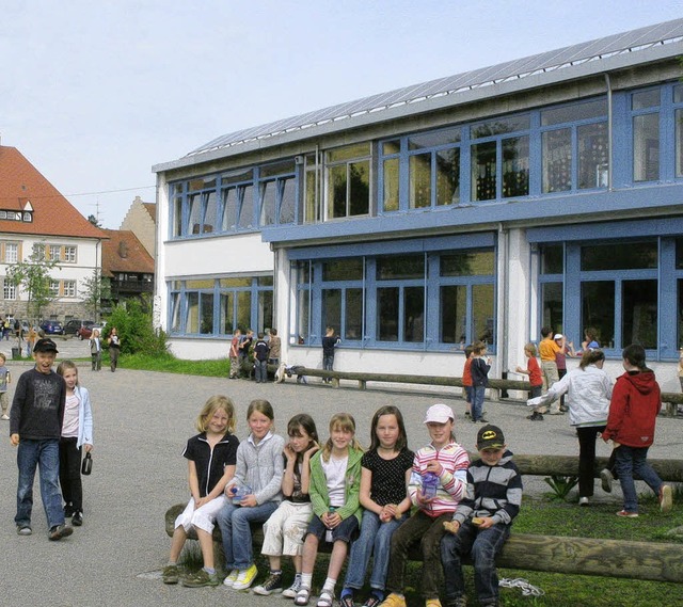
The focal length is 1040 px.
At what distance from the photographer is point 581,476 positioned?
10438 mm

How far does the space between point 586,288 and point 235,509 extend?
58.7 ft

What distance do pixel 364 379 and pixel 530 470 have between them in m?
16.9

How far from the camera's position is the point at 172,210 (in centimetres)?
4019

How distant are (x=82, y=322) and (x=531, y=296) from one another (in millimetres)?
57242

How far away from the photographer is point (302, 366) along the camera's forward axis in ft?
101

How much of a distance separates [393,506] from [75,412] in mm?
3815

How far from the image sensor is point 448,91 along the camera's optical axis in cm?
2906

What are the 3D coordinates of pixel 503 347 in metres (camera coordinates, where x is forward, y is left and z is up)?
(25.73, -4.00, -1.08)

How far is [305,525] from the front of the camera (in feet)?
24.2

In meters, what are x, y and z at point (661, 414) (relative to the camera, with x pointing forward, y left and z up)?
(20.86, -6.40, -2.22)

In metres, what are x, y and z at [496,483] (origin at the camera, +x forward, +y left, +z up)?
(6.97, -1.04, -1.21)

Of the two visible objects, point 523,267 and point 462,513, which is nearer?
point 462,513

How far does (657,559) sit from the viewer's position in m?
6.18

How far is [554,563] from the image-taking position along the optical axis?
6.48 metres

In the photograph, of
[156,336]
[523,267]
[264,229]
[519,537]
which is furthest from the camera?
[156,336]

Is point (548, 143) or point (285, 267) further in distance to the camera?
point (285, 267)

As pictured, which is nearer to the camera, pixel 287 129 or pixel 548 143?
pixel 548 143

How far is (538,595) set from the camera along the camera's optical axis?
7.00m

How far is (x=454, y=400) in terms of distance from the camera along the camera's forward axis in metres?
24.7

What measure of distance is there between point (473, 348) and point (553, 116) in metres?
8.35

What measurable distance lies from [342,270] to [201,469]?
75.5 feet

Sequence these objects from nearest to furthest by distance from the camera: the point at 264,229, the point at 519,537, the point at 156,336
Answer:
the point at 519,537 → the point at 264,229 → the point at 156,336
